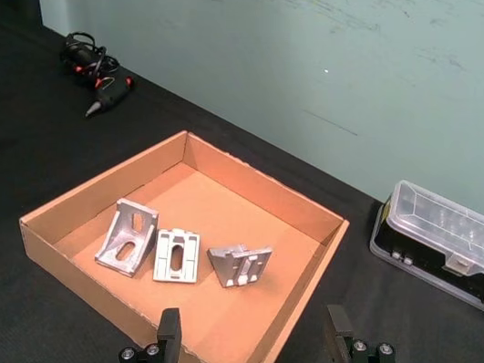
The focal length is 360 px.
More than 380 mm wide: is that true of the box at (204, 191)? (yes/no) no
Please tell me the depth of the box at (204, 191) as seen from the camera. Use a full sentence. The estimated depth of the box at (204, 191) from the camera is 390 mm.
